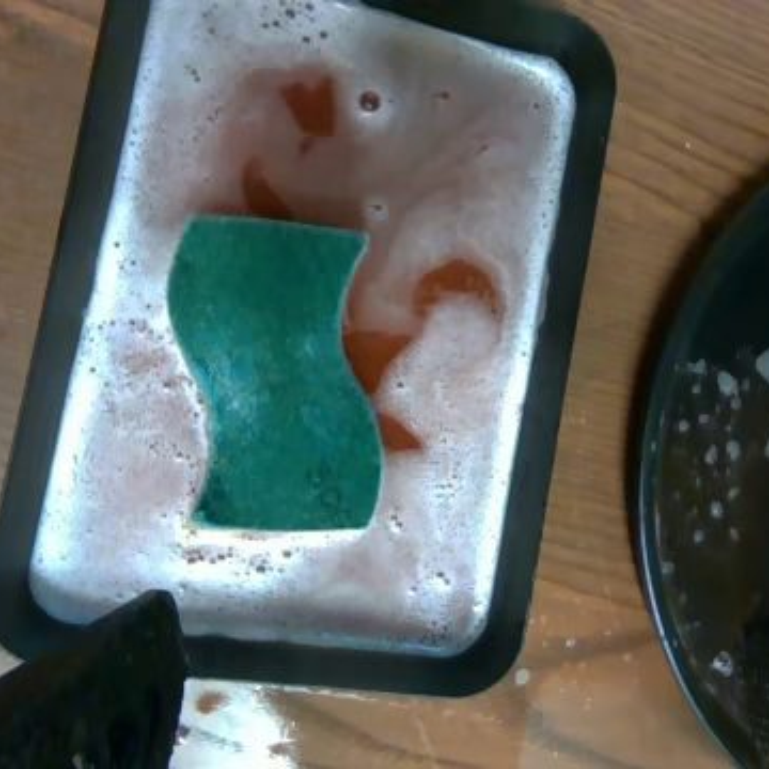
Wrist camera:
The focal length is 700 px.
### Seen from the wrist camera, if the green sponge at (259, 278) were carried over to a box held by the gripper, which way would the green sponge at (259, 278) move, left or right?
right

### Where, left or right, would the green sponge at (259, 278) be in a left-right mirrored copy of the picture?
right

